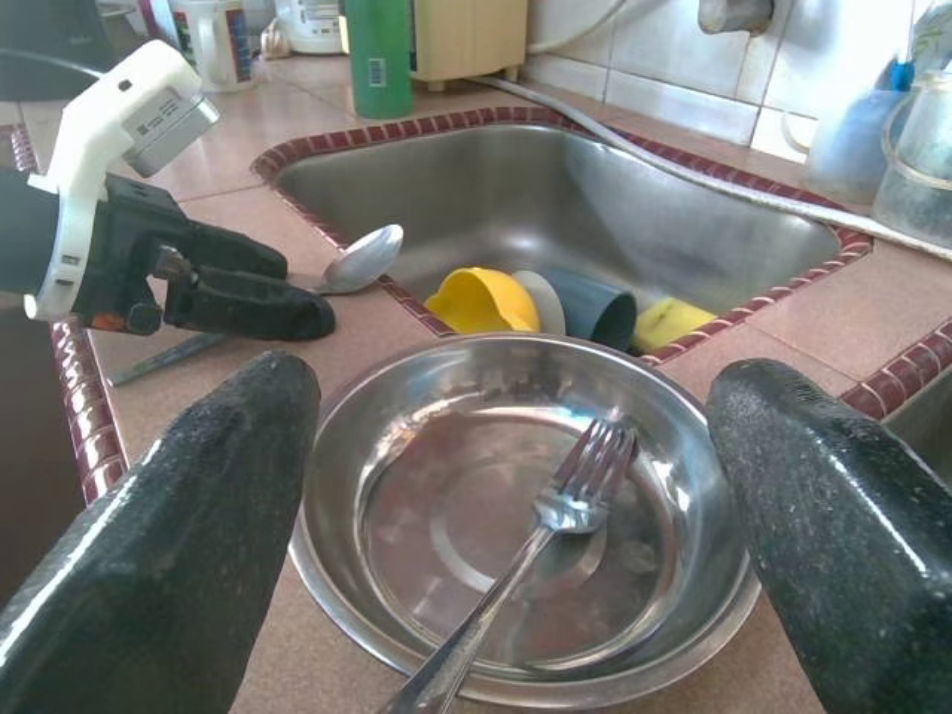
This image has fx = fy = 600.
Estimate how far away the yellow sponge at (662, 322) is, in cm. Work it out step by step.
Actual size ≈ 6.2 cm
Opposite edges: (632, 337), (694, 307)
Apparent size = sqrt((694 - 632)^2 + (337 - 307)^2) = 69 px
Depth = focal length * actual size / apparent size = 600 * 6.2 / 69 = 53.9 cm
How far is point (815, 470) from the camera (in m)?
0.07
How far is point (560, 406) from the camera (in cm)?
23.8
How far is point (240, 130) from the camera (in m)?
0.57
